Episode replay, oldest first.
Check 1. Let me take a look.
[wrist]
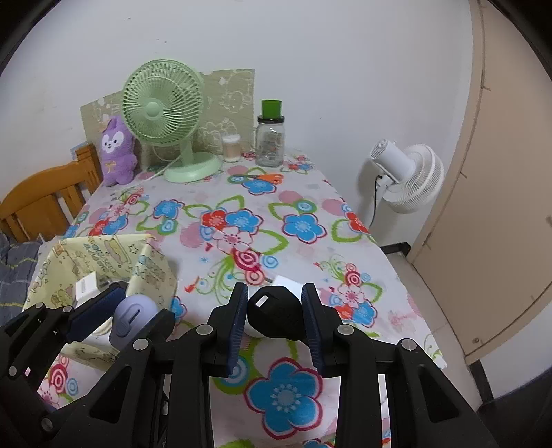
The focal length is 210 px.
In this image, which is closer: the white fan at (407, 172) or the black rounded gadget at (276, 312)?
the black rounded gadget

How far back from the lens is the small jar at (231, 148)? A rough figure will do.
574 millimeters

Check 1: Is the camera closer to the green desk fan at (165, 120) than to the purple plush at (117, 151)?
yes

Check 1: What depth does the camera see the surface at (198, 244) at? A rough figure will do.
343 millimeters

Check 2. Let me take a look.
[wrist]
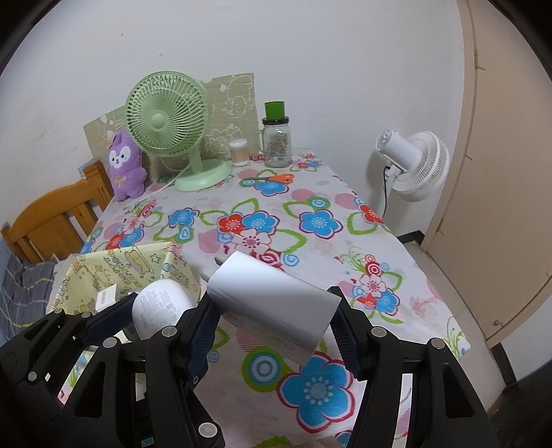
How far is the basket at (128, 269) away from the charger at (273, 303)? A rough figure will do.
262 millimeters

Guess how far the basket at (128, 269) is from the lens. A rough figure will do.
245 millimeters

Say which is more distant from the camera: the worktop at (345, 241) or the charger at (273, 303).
the worktop

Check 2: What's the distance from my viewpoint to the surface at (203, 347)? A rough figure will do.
80 millimeters

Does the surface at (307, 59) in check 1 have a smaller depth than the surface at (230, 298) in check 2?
no

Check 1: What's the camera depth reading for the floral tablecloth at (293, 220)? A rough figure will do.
399 millimeters

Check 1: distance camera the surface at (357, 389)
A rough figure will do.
47 millimeters

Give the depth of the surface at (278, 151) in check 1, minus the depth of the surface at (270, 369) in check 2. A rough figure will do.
339 millimeters

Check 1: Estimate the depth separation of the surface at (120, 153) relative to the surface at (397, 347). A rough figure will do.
399 millimeters

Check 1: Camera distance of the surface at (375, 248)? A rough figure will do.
351 millimeters

